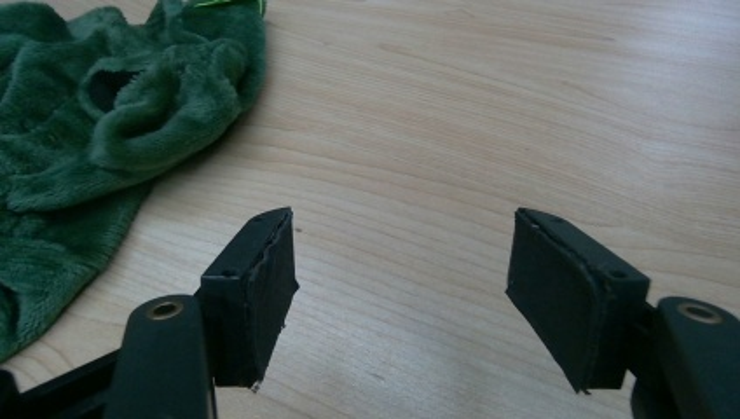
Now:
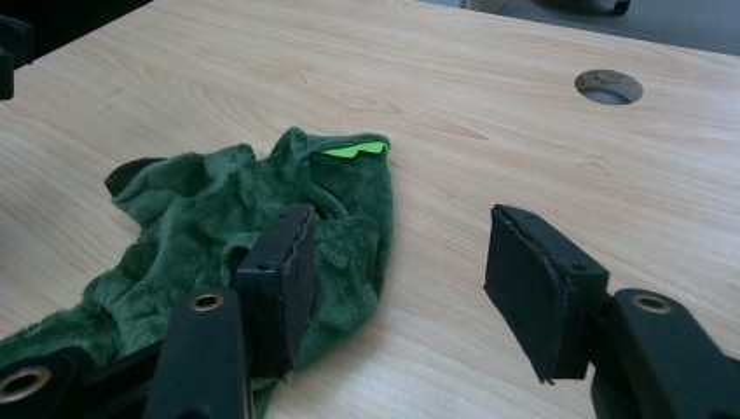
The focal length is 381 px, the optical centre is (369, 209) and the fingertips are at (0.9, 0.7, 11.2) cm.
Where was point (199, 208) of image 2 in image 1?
[56, 50]
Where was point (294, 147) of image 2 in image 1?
[167, 8]
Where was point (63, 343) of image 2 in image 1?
out of view
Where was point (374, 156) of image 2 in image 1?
[246, 4]
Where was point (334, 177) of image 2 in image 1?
[204, 22]
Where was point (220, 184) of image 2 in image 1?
[84, 38]
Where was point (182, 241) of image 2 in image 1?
[34, 76]
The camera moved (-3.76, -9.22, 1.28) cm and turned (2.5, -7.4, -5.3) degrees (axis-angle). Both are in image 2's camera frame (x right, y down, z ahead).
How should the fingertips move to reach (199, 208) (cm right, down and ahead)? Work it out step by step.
Same point in image 1: (56, 50)
Lens distortion: small
Without the rotation = (56, 50) rotated by (-2.5, 7.4, 5.3) degrees = (148, 59)
Shift in y = 59 − 208 = -149 px
Pixels from centre = 59 − 209 = -150 px
Depth = (focal length × move down − pixels from centre × move ahead) / shift = (381 × (-9.22) − (-150) × 1.28) / (-149) = (-3512.82 − (-192)) / (-149) = -3320.82 / (-149) = 22.3 cm
Right of the camera = (x − centre x) × depth / focal length = (199 − 369) × 22.3 / 381 = -10.0 cm
Down from the camera = (y − centre y) × depth / focal length = (208 − 209) × 22.3 / 381 = -0.1 cm
From the fingertips = (right, down, depth) − fingertips = (-10.0, -0.1, 22.3) − (0.9, 0.7, 11.2) = (-10.9, -0.8, 11.1) cm
Is that point where the fingertips would close? no
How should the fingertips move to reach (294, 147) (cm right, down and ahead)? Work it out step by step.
Same point in image 1: (167, 8)
Lens distortion: small
Without the rotation = (167, 8) rotated by (-2.5, 7.4, 5.3) degrees = (247, 25)
Shift in y = 25 − 147 = -122 px
Pixels from centre = 25 − 209 = -184 px
Depth = (focal length × move down − pixels from centre × move ahead) / shift = (381 × (-9.22) − (-184) × 1.28) / (-122) = (-3512.82 − (-235.52)) / (-122) = -3277.3 / (-122) = 26.9 cm
Right of the camera = (x − centre x) × depth / focal length = (294 − 369) × 26.9 / 381 = -5.3 cm
Down from the camera = (y − centre y) × depth / focal length = (147 − 209) × 26.9 / 381 = -4.4 cm
From the fingertips = (right, down, depth) − fingertips = (-5.3, -4.4, 26.9) − (0.9, 0.7, 11.2) = (-6.2, -5.1, 15.7) cm
Is that point where the fingertips would close? no
